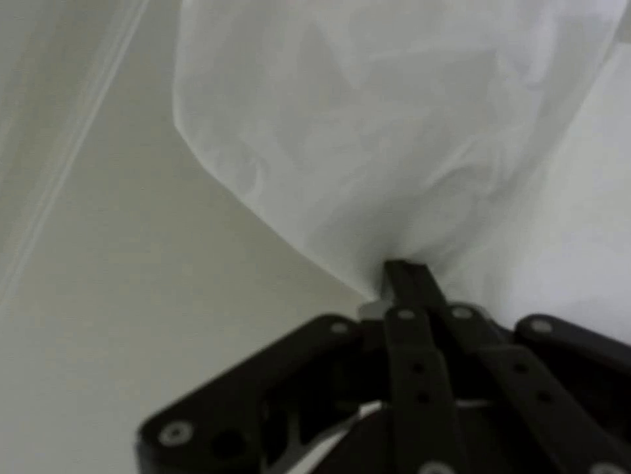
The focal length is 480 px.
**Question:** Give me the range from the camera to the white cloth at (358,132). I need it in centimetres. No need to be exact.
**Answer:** 17

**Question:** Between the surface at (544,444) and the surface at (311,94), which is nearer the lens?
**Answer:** surface at (544,444)

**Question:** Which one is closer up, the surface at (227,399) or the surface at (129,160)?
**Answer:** surface at (227,399)

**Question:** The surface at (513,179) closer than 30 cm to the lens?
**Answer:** yes

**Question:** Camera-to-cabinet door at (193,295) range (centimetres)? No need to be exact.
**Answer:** 19

